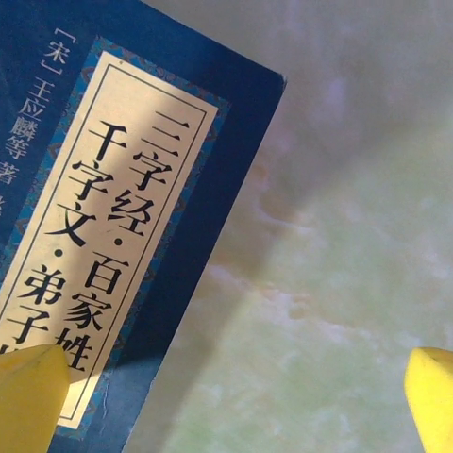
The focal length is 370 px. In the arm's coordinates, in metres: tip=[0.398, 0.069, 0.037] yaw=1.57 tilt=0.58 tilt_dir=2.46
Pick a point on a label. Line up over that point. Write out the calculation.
Label: pixel (109, 227)
Going straight down, the gripper lands at: (207, 315)
Error right in the picture ≈ -0.029 m
Error up in the picture ≈ 0.029 m
Picture right, in the arm's axes = (cos(yaw), sin(yaw)) = (cos(1.57), sin(1.57)) = (0.001, 1.000)
Picture up, in the arm's axes = (-sin(yaw), cos(yaw)) = (-1.000, 0.001)
Move = error right · picture right + error up · picture up = -0.029 · (0.001, 1.000) + 0.029 · (-1.000, 0.001) = (-0.029, -0.029) m
Target = tip + move = (0.398, 0.069) + (-0.029, -0.029) = (0.369, 0.040) m
Length of the move = √((-0.029)² + (-0.029)²) = 0.041 m
Lined up before moving (within 0.02 m)? 0.041 ≥ 0.02, so no
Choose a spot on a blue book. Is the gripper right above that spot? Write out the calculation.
Blue book: pixel (34, 142)
Going straight down, the gripper lands at: (207, 315)
Error right in the picture ≈ -0.048 m
Error up in the picture ≈ 0.051 m
Picture right, in the arm's axes = (cos(yaw), sin(yaw)) = (cos(1.57), sin(1.57)) = (0.001, 1.000)
Picture up, in the arm's axes = (-sin(yaw), cos(yaw)) = (-1.000, 0.001)
Move = error right · picture right + error up · picture up = -0.048 · (0.001, 1.000) + 0.051 · (-1.000, 0.001) = (-0.051, -0.048) m
Target = tip + move = (0.398, 0.069) + (-0.051, -0.048) = (0.347, 0.021) m
Length of the move = √((-0.051)² + (-0.048)²) = 0.070 m
Lined up (within 0.02 m)? 0.070 ≥ 0.02, so no
